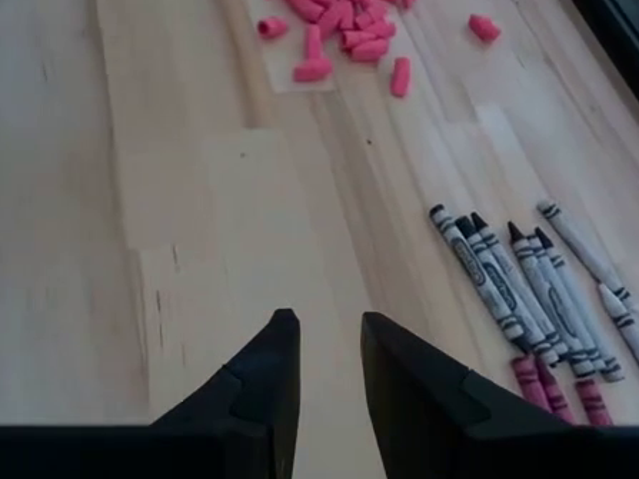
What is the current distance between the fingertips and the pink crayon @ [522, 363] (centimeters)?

16.9

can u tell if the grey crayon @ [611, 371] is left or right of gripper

right

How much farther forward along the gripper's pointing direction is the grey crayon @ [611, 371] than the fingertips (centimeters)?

11.0

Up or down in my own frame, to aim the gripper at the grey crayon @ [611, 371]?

down

